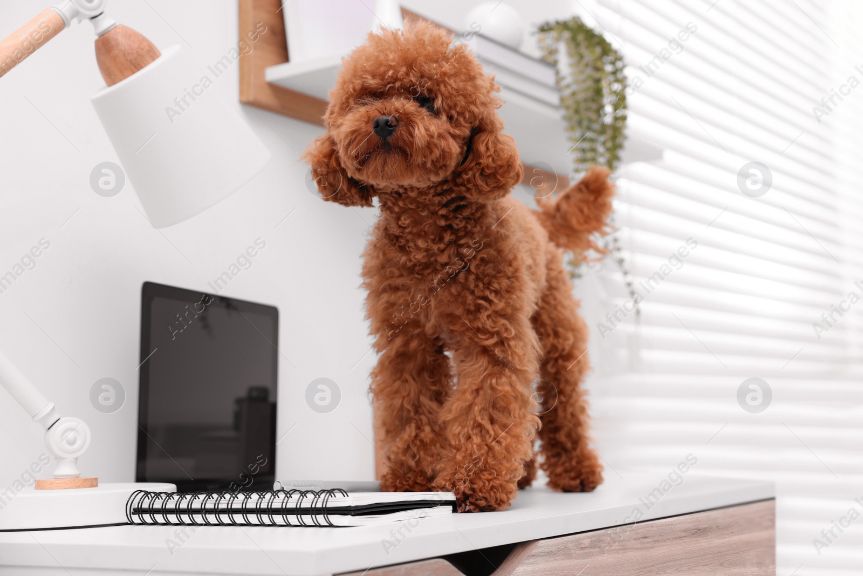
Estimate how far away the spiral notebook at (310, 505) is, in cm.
79.8
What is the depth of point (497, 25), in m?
1.751
